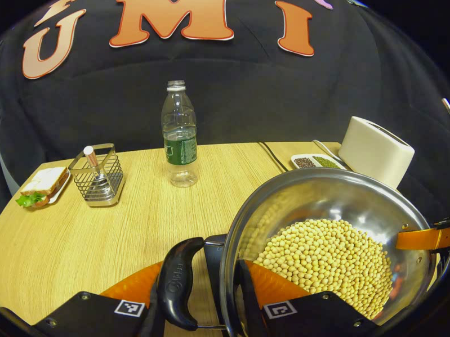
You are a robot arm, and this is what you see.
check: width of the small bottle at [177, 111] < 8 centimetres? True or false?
true

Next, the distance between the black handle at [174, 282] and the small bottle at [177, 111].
around 24.7 centimetres

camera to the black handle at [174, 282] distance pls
around 8.7 centimetres

